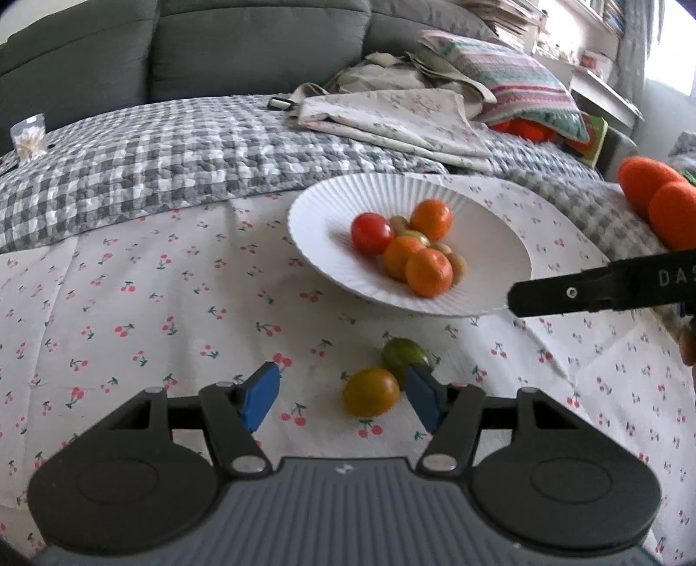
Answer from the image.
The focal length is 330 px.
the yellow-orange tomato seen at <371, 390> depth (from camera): 0.171 m
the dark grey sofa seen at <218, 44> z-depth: 0.584 m
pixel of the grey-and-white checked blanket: <152, 156>
